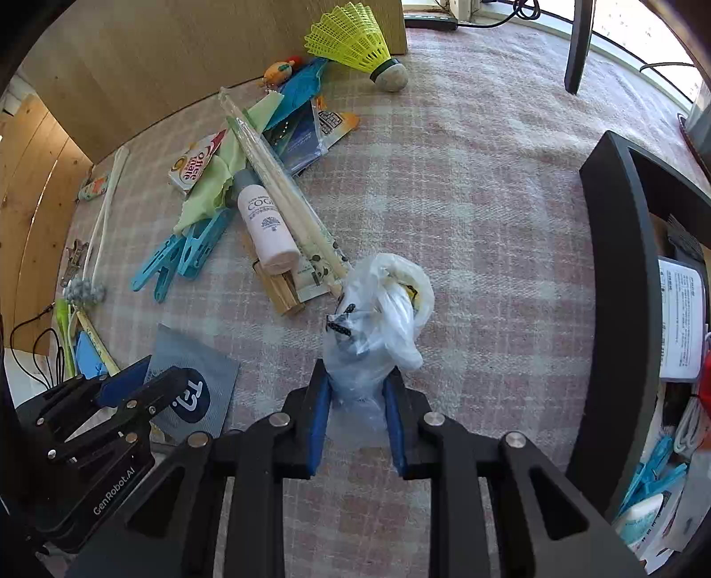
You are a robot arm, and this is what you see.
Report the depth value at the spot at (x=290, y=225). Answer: About 131 millimeters.
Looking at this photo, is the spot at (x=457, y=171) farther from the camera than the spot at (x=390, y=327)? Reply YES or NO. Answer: YES.
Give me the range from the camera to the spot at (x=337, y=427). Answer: About 111 millimeters.
